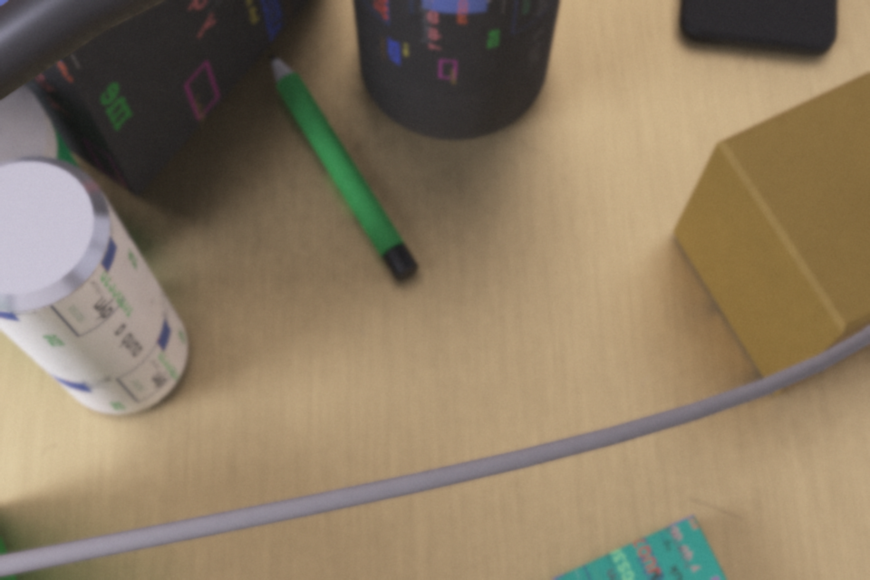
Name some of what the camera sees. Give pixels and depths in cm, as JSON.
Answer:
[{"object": "marker", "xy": [344, 172], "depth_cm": 50.3}]

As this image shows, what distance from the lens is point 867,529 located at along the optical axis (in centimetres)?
46.2

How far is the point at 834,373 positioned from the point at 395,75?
0.728ft

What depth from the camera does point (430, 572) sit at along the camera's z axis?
1.493ft

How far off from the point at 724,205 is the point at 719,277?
4.5 cm

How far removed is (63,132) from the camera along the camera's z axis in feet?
1.624

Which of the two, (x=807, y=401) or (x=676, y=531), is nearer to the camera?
(x=676, y=531)

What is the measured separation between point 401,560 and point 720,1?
0.293 metres

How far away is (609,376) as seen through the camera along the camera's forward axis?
0.484 m

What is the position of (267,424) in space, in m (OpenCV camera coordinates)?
(-0.069, 0.055, 0.476)

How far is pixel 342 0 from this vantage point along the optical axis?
548 mm

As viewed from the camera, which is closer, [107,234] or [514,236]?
[107,234]

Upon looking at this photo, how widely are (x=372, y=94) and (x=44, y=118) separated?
154mm

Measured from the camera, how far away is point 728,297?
480 millimetres

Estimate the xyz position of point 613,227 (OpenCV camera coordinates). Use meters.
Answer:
(0.078, -0.027, 0.507)

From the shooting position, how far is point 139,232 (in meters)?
0.505

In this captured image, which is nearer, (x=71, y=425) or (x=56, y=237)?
(x=56, y=237)

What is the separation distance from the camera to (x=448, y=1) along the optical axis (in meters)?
0.422
